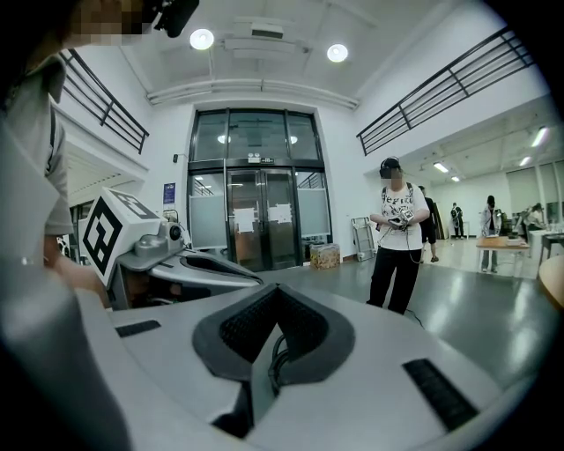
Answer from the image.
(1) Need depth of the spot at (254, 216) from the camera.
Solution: Roughly 3.11 m
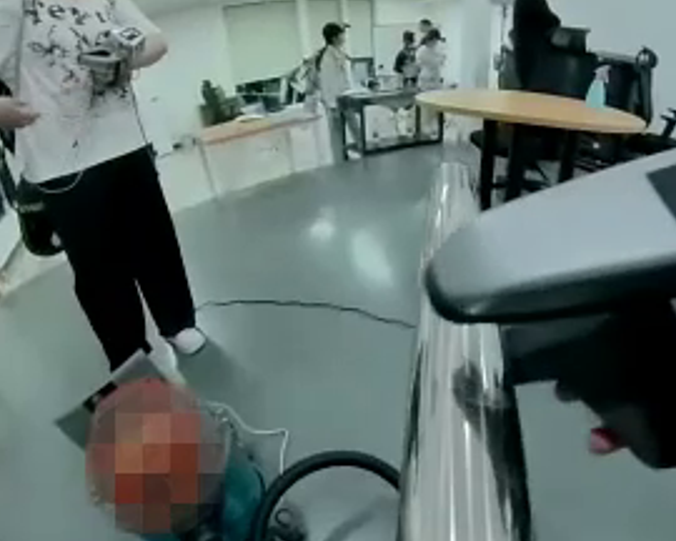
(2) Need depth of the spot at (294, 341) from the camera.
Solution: Roughly 1.54 m
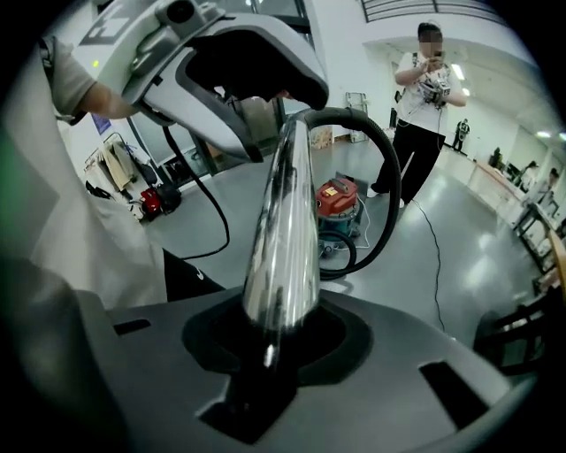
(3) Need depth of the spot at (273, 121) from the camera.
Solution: Roughly 2.28 m
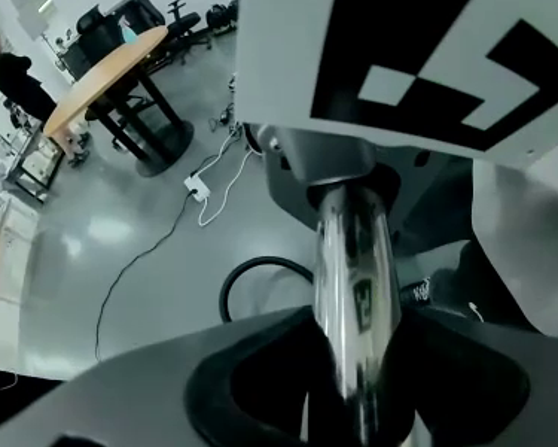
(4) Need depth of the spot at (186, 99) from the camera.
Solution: Roughly 2.07 m
